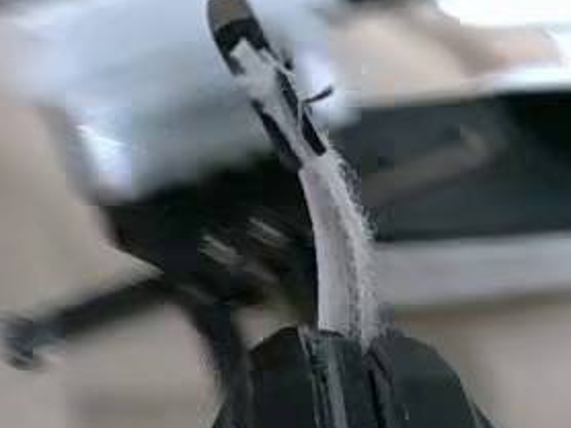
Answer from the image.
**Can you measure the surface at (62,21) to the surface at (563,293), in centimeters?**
Roughly 19.9 centimeters.

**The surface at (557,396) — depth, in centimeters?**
Roughly 24.2 centimeters.

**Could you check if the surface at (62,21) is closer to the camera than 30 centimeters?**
Yes.

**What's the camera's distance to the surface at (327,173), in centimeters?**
Roughly 9.9 centimeters.

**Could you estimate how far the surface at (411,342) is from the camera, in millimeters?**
Roughly 84 millimeters.

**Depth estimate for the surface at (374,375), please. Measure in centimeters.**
Roughly 7.6 centimeters.

